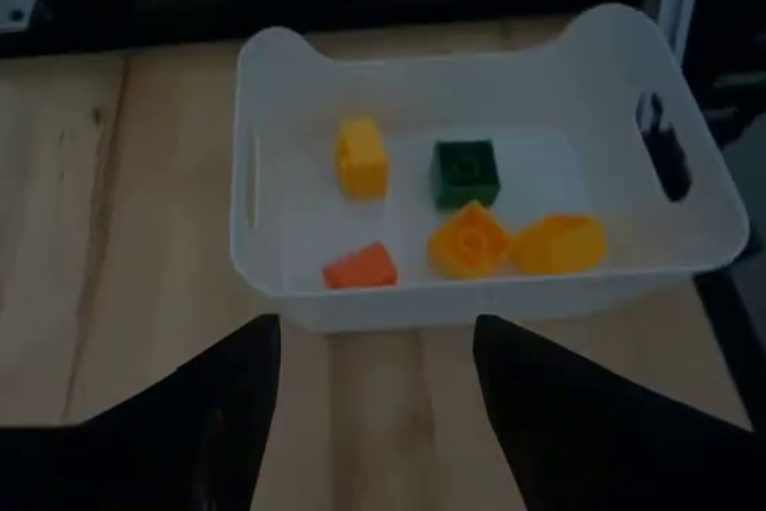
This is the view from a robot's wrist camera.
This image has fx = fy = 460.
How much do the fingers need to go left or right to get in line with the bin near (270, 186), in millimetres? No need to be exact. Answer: 52 mm left.
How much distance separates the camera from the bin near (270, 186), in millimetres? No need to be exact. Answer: 262 mm.
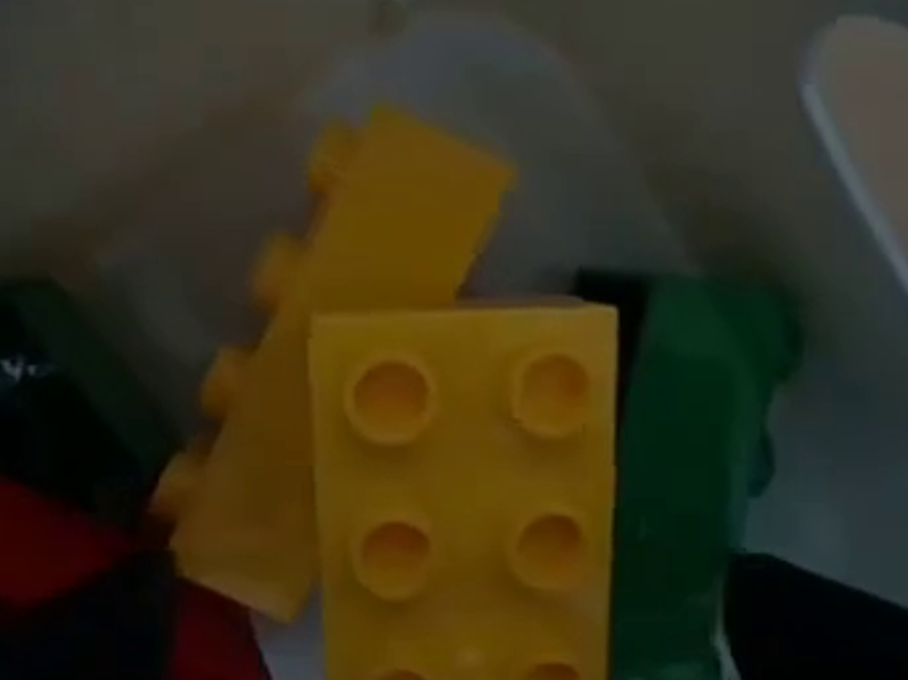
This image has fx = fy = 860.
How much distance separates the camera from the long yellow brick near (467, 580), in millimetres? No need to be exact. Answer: 93 mm.
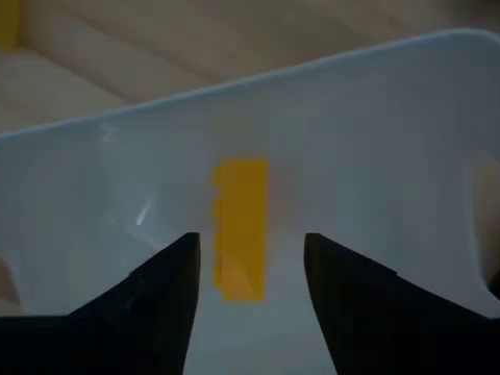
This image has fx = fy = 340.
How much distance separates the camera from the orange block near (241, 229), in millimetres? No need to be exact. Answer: 149 mm.
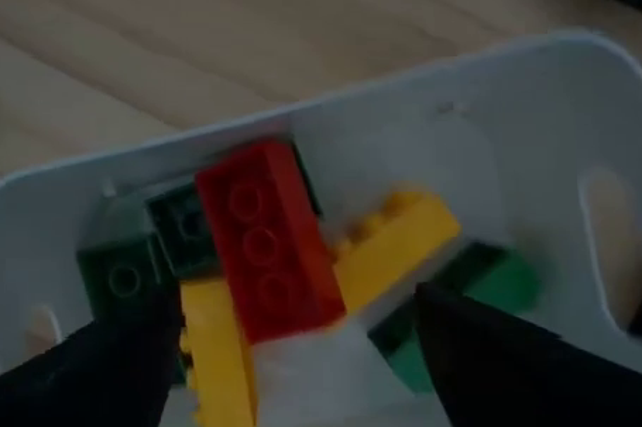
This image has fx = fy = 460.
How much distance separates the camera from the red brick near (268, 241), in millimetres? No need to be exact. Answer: 158 mm.
